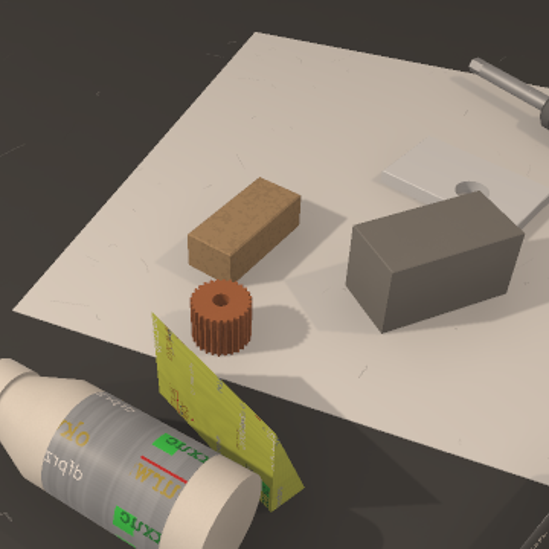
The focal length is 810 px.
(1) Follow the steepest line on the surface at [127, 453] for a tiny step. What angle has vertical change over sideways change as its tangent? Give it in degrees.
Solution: About 12 deg.
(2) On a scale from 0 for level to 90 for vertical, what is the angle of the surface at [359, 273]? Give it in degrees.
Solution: About 90 deg.
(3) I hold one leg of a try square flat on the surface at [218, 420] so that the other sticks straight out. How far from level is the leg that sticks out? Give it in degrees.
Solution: About 0 deg.
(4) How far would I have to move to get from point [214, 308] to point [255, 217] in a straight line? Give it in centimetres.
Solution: About 7 centimetres.
